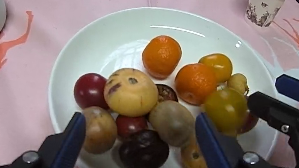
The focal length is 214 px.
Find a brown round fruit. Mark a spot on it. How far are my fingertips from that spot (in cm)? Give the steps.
Where the fingertips would meet: pixel (139, 116), depth: about 13.1 cm
Brown round fruit: pixel (171, 123), depth: about 16.2 cm
Ahead = object depth - fingertip depth = 16.2 - 13.1 = 3.1 cm
Right of the fingertips: about 2.5 cm
Down from the fingertips: about 1.5 cm
Distance = sqrt(ahead^2 + right^2 + down^2) = sqrt(3.1^2 + 2.5^2 + 1.5^2) = 4.3 cm
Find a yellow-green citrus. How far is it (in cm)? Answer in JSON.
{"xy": [225, 109], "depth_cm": 16.6}
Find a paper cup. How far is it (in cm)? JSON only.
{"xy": [265, 7], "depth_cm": 31.5}
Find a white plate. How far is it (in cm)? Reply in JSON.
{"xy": [175, 13], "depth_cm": 30.5}
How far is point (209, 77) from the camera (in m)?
0.212
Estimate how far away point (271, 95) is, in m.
0.219
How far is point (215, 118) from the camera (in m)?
0.170
